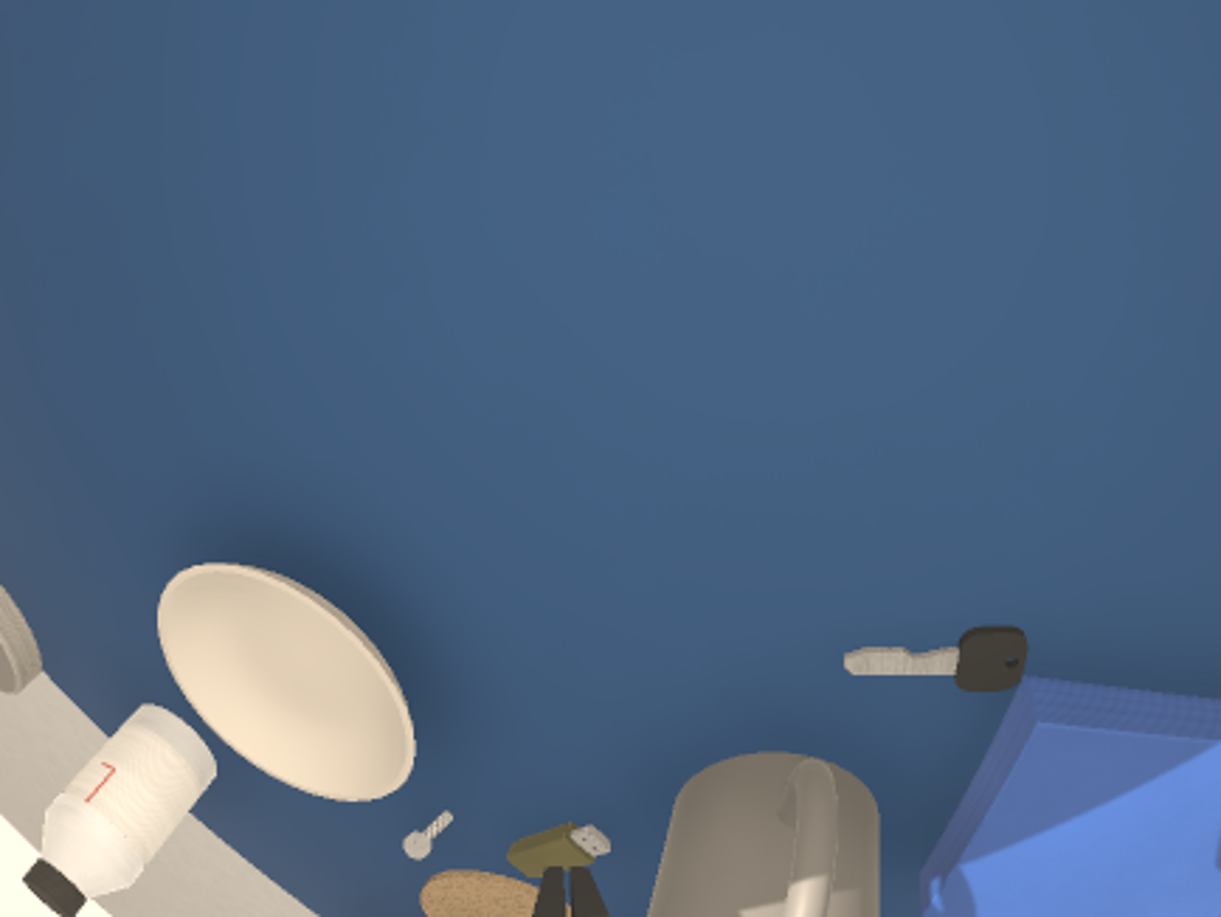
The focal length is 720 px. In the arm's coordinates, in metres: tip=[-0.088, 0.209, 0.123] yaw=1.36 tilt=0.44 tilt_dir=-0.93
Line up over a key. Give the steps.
Key: at (960, 662)
Going straight down, the gripper lands at: (627, 689)
Error right in the picture ≈ 0.094 m
Error up in the picture ≈ 0.037 m
Picture right, in the arm's axes = (cos(yaw), sin(yaw)) = (cos(1.36), sin(1.36)) = (0.209, 0.978)
Picture up, in the arm's axes = (-sin(yaw), cos(yaw)) = (-0.978, 0.209)
Move = error right × picture right + error up × picture up = 0.094 × (0.209, 0.978) + 0.037 × (-0.978, 0.209) = (-0.017, 0.100) m
Target = tip + move = (-0.088, 0.209) + (-0.017, 0.100) = (-0.105, 0.309) m
Distance to move = √((-0.017)² + 0.100²) = 0.101 m
Lined up before the move (within 0.02 m)? 0.101 ≥ 0.02, so no
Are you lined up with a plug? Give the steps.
Plug: at (558, 848)
Going straight down, the gripper lands at: (627, 689)
Error right in the picture ≈ -0.015 m
Error up in the picture ≈ -0.081 m
Picture right, in the arm's axes = (cos(yaw), sin(yaw)) = (cos(1.36), sin(1.36)) = (0.209, 0.978)
Picture up, in the arm's axes = (-sin(yaw), cos(yaw)) = (-0.978, 0.209)
Move = error right × picture right + error up × picture up = -0.015 × (0.209, 0.978) + (-0.081) × (-0.978, 0.209) = (0.076, -0.032) m
Target = tip + move = (-0.088, 0.209) + (0.076, -0.032) = (-0.012, 0.177) m
Distance to move = √(0.076² + (-0.032)²) = 0.082 m
Lined up (within 0.02 m)? 0.082 ≥ 0.02, so no
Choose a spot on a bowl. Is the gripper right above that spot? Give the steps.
Bowl: at (288, 682)
Going straight down, the gripper lands at: (627, 689)
Error right in the picture ≈ -0.128 m
Error up in the picture ≈ -0.033 m
Picture right, in the arm's axes = (cos(yaw), sin(yaw)) = (cos(1.36), sin(1.36)) = (0.209, 0.978)
Picture up, in the arm's axes = (-sin(yaw), cos(yaw)) = (-0.978, 0.209)
Move = error right × picture right + error up × picture up = -0.128 × (0.209, 0.978) + (-0.033) × (-0.978, 0.209) = (0.006, -0.132) m
Target = tip + move = (-0.088, 0.209) + (0.006, -0.132) = (-0.082, 0.077) m
Distance to move = √(0.006² + (-0.132)²) = 0.132 m
Lined up (within 0.02 m)? 0.132 ≥ 0.02, so no
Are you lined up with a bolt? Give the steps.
Bolt: at (420, 839)
Going straight down, the gripper lands at: (627, 689)
Error right in the picture ≈ -0.077 m
Error up in the picture ≈ -0.108 m
Picture right, in the arm's axes = (cos(yaw), sin(yaw)) = (cos(1.36), sin(1.36)) = (0.209, 0.978)
Picture up, in the arm's axes = (-sin(yaw), cos(yaw)) = (-0.978, 0.209)
Move = error right × picture right + error up × picture up = -0.077 × (0.209, 0.978) + (-0.108) × (-0.978, 0.209) = (0.090, -0.098) m
Target = tip + move = (-0.088, 0.209) + (0.090, -0.098) = (0.002, 0.111) m
Distance to move = √(0.090² + (-0.098)²) = 0.133 m
Lined up (within 0.02 m)? 0.133 ≥ 0.02, so no
